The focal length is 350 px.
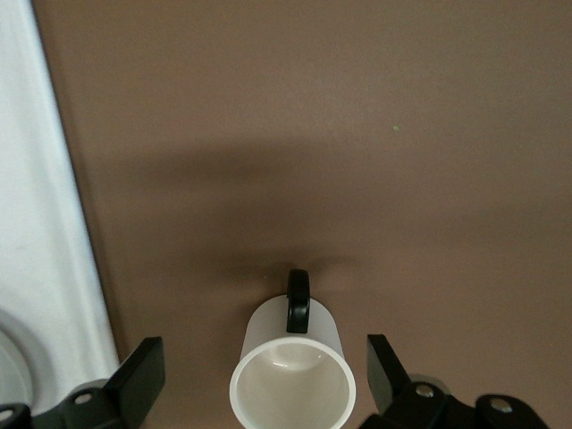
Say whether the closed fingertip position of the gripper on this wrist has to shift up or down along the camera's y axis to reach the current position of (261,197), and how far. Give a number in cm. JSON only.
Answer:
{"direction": "up", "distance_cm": 7.6}

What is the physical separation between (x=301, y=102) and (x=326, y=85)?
0.025 metres

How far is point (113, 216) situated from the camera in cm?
32.1

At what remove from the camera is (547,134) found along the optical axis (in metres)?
0.299

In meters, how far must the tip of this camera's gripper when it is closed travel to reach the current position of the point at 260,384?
0.186

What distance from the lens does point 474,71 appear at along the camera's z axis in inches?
11.36

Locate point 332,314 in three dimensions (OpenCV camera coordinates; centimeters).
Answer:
(4.4, 9.7, 34.2)

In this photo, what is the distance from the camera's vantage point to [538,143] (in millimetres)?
301

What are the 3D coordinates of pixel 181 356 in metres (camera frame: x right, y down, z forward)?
(-0.109, 0.144, 0.354)

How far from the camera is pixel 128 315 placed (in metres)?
0.344

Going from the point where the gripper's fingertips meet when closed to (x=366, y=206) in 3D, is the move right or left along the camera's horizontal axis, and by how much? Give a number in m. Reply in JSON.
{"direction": "right", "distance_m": 0.083}

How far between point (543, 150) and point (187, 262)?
0.339 m

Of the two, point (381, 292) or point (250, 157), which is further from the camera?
point (381, 292)

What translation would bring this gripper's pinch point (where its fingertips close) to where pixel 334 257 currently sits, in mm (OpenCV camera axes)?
(55, -20, 165)

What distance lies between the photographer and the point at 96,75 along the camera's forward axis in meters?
0.293

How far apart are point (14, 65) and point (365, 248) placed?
34.5cm

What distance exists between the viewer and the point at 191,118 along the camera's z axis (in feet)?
0.985

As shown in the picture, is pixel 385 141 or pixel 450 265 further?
pixel 450 265

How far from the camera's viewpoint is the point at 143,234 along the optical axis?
325mm

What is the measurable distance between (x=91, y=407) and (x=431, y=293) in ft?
1.009

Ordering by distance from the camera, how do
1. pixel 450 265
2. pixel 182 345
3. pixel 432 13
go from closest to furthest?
pixel 432 13 < pixel 450 265 < pixel 182 345

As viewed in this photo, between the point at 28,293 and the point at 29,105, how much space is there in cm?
18.1

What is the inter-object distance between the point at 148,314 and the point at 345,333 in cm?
19.8

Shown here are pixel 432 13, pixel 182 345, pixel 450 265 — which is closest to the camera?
pixel 432 13

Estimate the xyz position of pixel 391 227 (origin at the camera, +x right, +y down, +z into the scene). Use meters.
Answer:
(0.096, 0.011, 0.321)

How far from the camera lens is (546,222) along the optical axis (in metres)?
0.317

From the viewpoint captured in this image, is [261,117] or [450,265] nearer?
[261,117]
